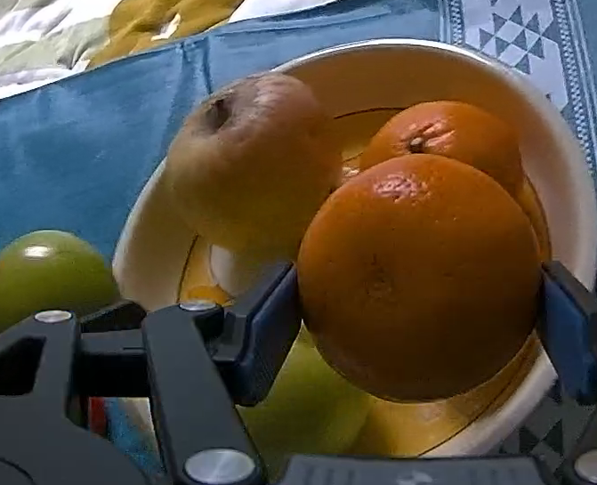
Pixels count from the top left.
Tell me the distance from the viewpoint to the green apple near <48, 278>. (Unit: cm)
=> 21.1 centimeters
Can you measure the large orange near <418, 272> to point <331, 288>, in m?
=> 0.018 meters
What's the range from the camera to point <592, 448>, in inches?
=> 2.5 inches
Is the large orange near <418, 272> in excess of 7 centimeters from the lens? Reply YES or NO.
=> YES
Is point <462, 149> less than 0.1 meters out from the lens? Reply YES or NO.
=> NO
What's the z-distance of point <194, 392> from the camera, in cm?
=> 8.1 centimeters
